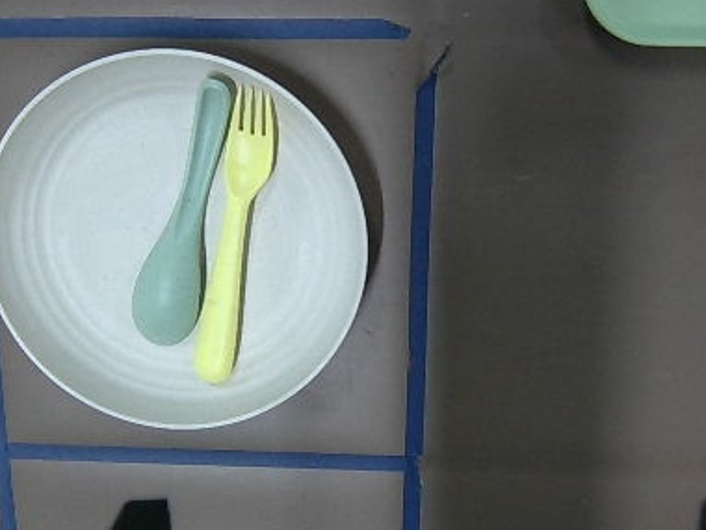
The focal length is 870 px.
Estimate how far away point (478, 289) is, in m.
0.475
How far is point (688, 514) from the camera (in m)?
0.500
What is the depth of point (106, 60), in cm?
43.0
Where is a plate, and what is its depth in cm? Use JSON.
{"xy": [86, 172], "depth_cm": 46.9}
